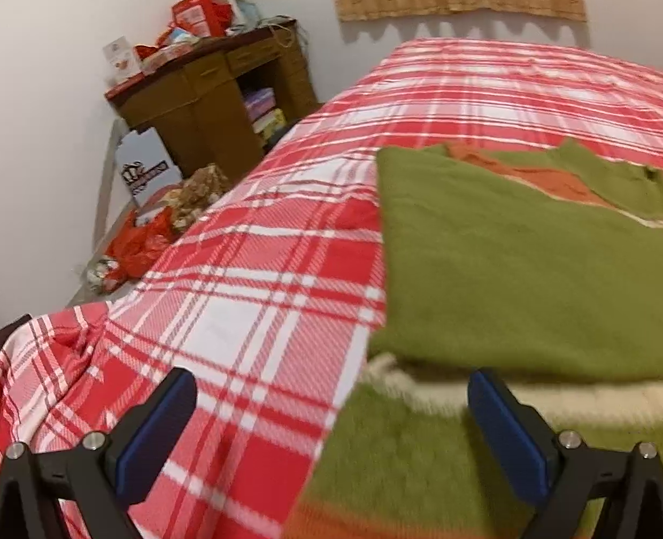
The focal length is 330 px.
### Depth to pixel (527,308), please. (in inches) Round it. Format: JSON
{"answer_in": 5}

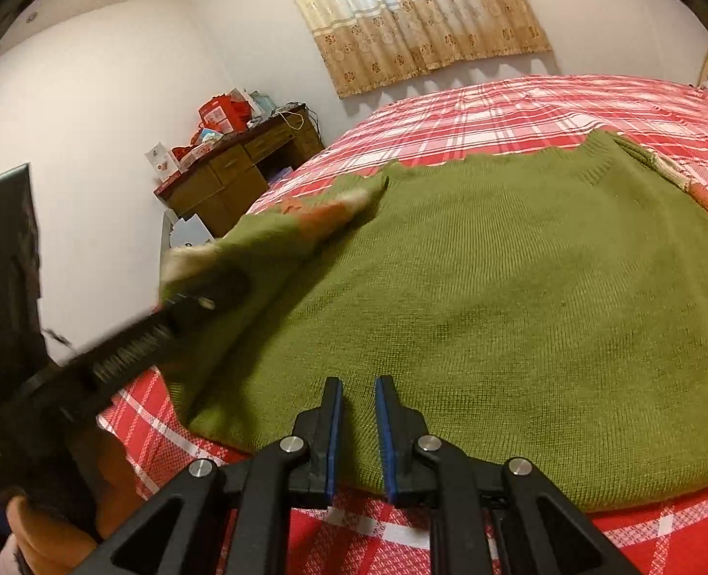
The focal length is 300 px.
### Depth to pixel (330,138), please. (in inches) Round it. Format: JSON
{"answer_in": 87}

